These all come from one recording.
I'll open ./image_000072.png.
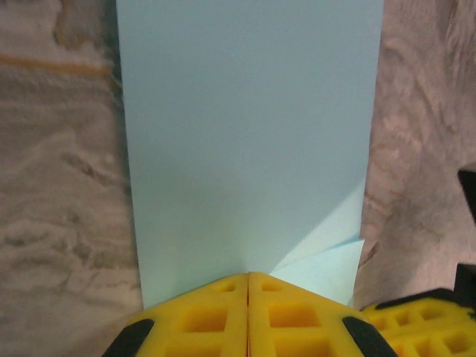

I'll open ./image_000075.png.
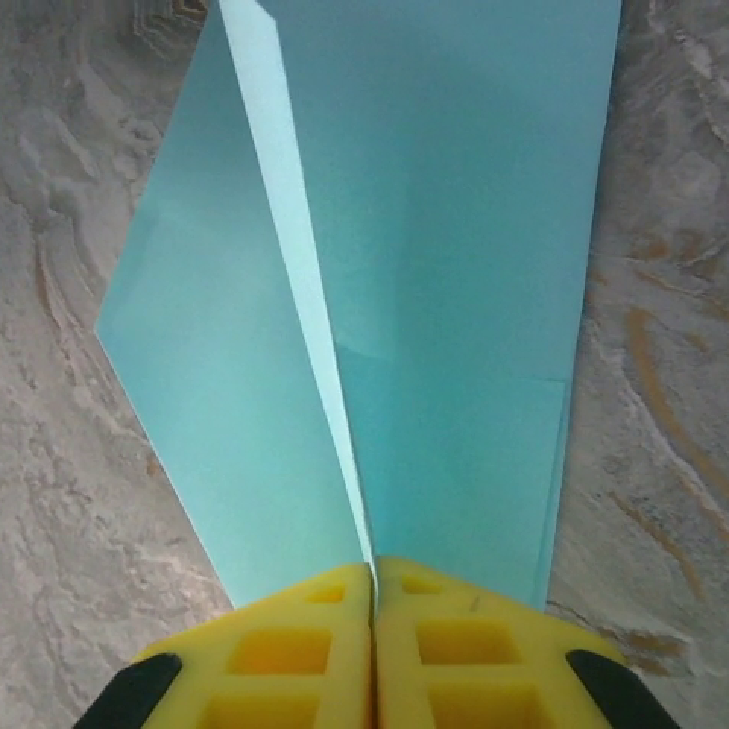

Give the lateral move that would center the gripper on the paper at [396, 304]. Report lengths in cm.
Right: 0.4 cm

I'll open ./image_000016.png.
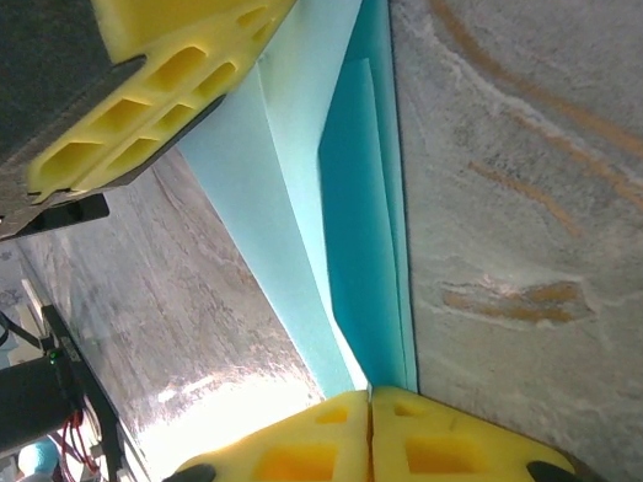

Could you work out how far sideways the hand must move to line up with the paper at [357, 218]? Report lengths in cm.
Left: 0.3 cm

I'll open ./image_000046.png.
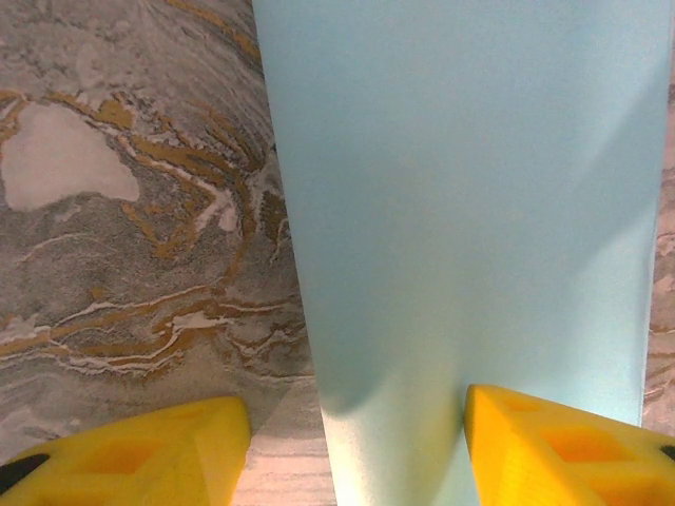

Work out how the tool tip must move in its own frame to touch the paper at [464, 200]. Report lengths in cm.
Right: 2.5 cm, up: 4.4 cm, forward: 1.6 cm

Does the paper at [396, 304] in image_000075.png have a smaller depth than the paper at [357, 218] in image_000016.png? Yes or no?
No

